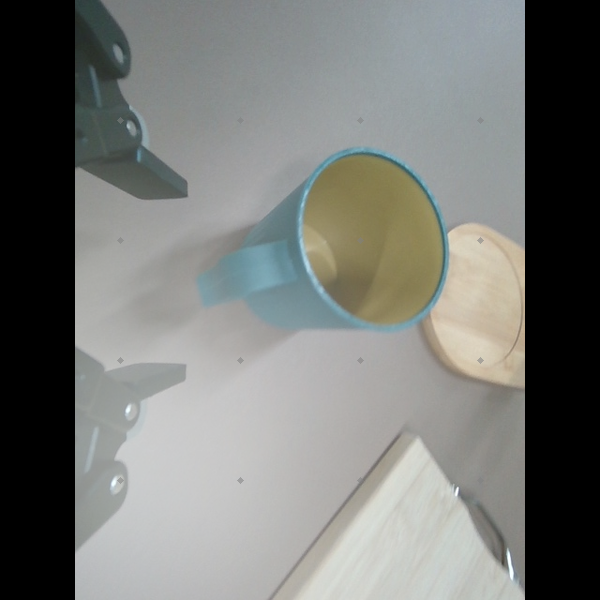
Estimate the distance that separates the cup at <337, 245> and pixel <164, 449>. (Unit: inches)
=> 6.5 inches
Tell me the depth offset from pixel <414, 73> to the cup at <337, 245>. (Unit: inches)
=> -2.9 inches
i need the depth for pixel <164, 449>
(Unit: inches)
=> 7.9 inches
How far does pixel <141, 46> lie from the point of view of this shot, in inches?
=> 8.5 inches
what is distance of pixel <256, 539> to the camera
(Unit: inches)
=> 8.7 inches
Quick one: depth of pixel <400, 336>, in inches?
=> 11.3 inches
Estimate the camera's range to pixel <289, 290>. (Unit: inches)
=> 6.5 inches
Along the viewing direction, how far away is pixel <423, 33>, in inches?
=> 13.1 inches
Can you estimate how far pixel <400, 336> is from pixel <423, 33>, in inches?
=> 11.1 inches
